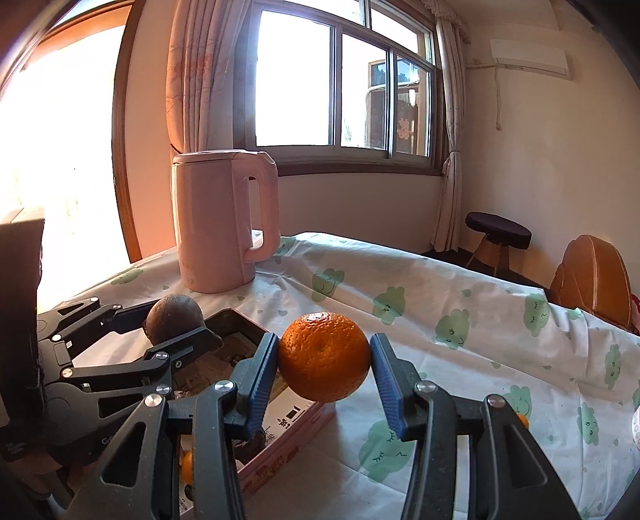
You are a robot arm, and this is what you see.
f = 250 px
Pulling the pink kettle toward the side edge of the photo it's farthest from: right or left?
right
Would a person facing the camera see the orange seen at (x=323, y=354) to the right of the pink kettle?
no
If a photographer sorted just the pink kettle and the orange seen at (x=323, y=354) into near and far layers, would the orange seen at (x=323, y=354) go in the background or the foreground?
the foreground
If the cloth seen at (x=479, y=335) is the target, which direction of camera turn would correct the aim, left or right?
right
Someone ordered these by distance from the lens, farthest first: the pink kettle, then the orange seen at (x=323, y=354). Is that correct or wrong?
correct
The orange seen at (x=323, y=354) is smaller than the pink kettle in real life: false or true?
true
